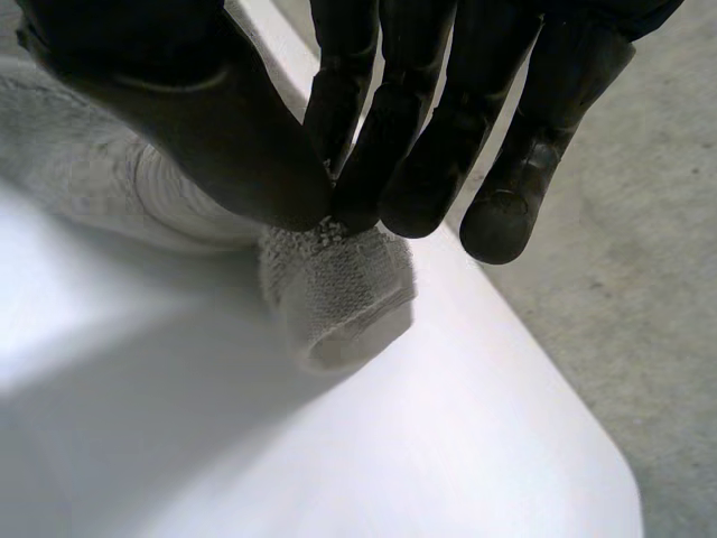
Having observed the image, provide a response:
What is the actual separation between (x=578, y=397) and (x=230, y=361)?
1.747 feet

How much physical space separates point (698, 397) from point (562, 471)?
0.234 meters

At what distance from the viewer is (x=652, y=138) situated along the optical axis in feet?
1.626

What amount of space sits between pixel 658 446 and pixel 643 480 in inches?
2.23

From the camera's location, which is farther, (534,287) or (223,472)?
(534,287)

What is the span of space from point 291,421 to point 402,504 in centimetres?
9.1

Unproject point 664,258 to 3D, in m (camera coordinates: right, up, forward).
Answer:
(0.368, 0.008, 0.518)

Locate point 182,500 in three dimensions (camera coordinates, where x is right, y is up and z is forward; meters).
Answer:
(-0.075, -0.103, 0.191)

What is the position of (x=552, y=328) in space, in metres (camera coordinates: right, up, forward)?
(0.271, -0.087, 0.601)

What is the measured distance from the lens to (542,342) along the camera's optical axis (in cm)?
61.1

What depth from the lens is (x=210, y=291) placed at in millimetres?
265

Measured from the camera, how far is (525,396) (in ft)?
1.584

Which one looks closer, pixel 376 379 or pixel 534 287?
pixel 376 379

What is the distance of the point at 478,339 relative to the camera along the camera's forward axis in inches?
19.10

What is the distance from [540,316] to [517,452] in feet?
0.830

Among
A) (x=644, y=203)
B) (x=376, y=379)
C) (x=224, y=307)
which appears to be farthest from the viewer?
(x=644, y=203)

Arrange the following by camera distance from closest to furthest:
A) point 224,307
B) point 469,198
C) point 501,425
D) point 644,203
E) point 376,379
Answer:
1. point 224,307
2. point 376,379
3. point 501,425
4. point 644,203
5. point 469,198

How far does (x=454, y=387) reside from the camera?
39.1 centimetres

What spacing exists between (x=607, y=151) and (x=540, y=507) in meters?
0.398

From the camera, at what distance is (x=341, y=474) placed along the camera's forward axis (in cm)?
25.5

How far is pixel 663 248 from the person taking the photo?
516 millimetres

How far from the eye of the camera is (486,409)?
408 millimetres

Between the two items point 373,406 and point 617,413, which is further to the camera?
point 617,413
